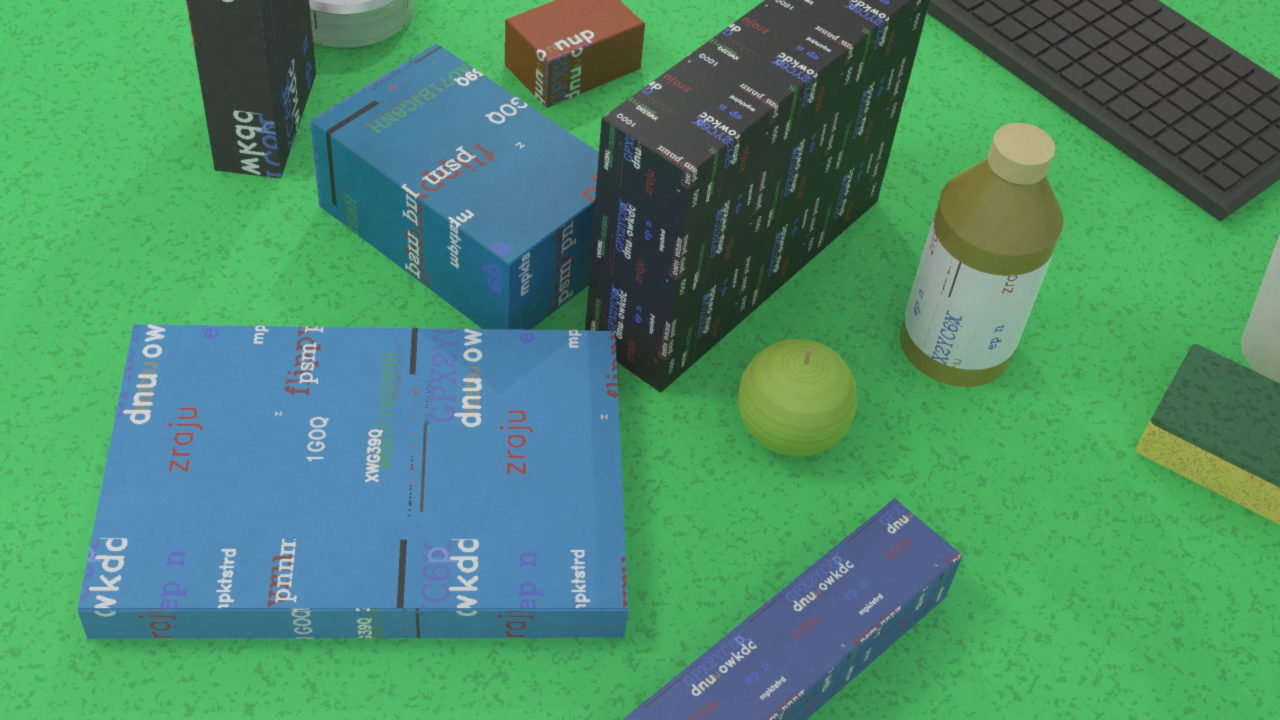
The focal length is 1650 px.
Next, the distance between the box near (462,189) and the book near (361,486). Use millimetres. Answer in JSON. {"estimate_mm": 174}
How long is the book near (361,486), as best you can tell, in millimetres? Answer in JSON. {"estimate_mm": 249}
Do you know how wide the bottle near (984,261) is, in millimetres? Answer in JSON. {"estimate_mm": 62}
